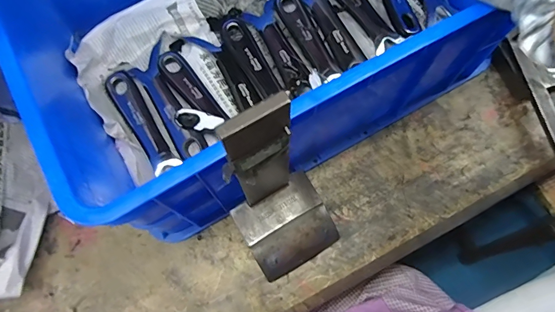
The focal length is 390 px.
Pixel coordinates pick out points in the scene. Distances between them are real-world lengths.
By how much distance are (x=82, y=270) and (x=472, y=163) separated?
19.39 inches

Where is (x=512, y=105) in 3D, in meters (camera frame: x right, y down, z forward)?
(0.312, -0.067, 0.520)

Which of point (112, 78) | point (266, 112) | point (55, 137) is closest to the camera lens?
point (266, 112)

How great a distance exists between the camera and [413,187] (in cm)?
48.6

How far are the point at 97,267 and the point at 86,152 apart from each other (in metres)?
0.17

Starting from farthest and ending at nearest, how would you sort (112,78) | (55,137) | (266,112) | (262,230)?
(112,78)
(262,230)
(55,137)
(266,112)

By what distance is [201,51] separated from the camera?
0.51 m

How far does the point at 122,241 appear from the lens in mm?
469

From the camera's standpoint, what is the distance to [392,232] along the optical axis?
0.47 meters

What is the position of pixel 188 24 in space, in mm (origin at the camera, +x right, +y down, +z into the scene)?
(-122, -180, 539)

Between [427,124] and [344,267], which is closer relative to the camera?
[344,267]

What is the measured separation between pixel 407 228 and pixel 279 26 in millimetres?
302

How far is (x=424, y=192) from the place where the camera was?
48.8cm

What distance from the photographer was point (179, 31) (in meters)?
0.54

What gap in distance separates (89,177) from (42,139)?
5.1cm

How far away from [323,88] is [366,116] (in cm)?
21.0

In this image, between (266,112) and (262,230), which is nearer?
(266,112)

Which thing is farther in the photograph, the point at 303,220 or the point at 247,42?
the point at 247,42

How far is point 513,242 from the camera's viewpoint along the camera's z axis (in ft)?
3.52

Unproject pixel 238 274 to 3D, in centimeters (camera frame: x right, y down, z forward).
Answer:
(-4.5, 13.8, 45.8)

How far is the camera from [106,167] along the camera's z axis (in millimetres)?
399

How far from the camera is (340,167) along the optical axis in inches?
19.62

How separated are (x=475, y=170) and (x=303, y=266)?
0.25 m
